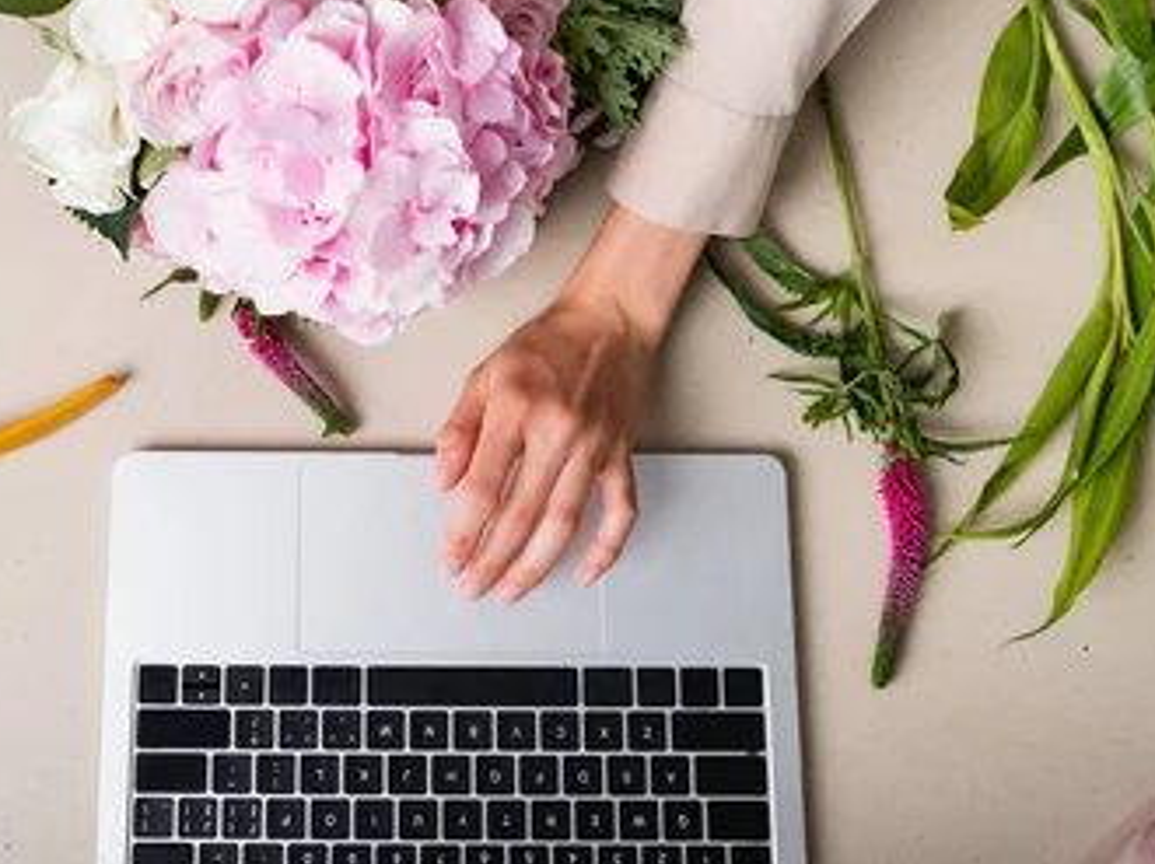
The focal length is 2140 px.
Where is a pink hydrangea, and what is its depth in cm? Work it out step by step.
Location: (365, 162)
Edges: (152, 246), (565, 82)
Span in the image = √((565 − 152)² + (246 − 82)²) = 444 px
True span ≈ 16.5 cm
Distance = focal length × true span / span in the image = 2140 × 16.5 / 444 = 79.5 cm
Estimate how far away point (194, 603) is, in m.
0.977
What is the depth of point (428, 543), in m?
0.984
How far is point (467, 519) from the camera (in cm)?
95.0
